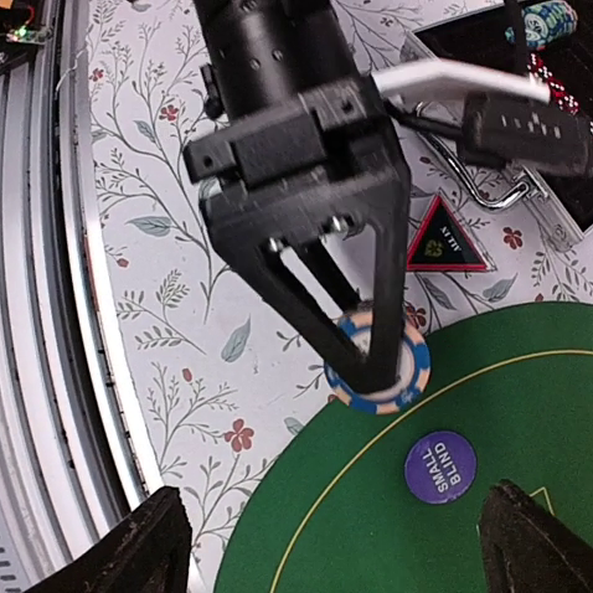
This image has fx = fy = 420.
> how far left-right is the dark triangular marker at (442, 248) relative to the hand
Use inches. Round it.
That's 3 inches to the right.
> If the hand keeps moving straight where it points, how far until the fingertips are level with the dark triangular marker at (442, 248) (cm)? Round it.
About 20 centimeters.
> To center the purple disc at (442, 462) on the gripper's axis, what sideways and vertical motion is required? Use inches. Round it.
Move the gripper 3 inches to the right and 4 inches down.
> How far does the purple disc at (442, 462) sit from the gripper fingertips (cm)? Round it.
Estimated at 17 centimeters.
